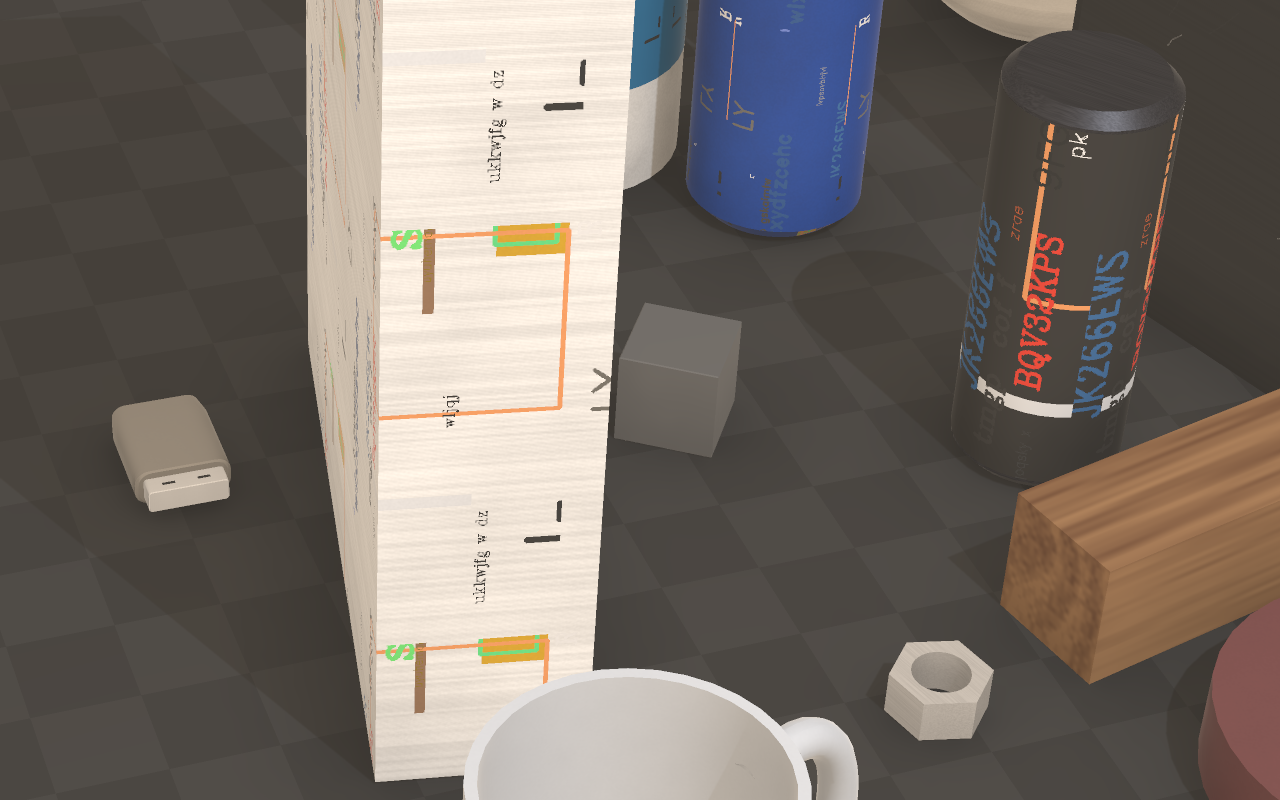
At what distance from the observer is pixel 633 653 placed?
2.968 feet

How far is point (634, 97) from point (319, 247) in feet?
0.565

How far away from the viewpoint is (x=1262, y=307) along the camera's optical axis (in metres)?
1.010

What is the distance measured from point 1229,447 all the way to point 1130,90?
0.357 ft

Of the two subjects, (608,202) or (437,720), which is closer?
(608,202)

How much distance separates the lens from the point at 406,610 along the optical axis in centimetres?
82.1

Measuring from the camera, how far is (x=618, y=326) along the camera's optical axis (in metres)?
1.032

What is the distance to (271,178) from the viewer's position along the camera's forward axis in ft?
3.574

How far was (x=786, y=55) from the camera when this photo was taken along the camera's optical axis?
1.029m

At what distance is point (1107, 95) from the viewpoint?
90.4cm

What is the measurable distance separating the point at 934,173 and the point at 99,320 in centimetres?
29.6

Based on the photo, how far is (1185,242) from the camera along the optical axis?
3.369 feet

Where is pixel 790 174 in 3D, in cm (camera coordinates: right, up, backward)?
(5.0, 7.4, -105.6)

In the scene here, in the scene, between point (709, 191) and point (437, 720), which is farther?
point (709, 191)

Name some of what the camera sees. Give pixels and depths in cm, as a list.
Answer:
- plug (171, 453): 94.7 cm
- can (1065, 252): 92.1 cm

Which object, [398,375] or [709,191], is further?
[709,191]

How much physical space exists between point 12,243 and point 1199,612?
405mm

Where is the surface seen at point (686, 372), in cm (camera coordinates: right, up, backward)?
(1.4, 0.8, -96.2)
